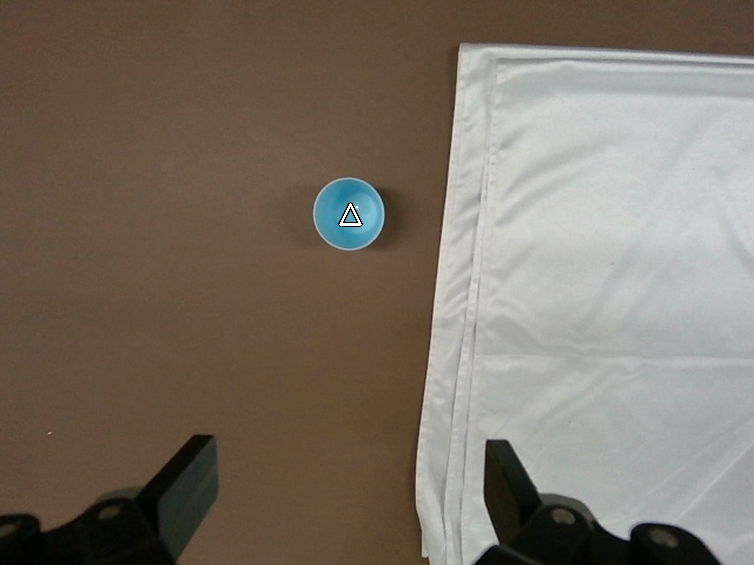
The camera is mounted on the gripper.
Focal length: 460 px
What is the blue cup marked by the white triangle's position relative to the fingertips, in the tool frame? Left: 0.028 metres; up: 0.117 metres; forward: 0.412 metres
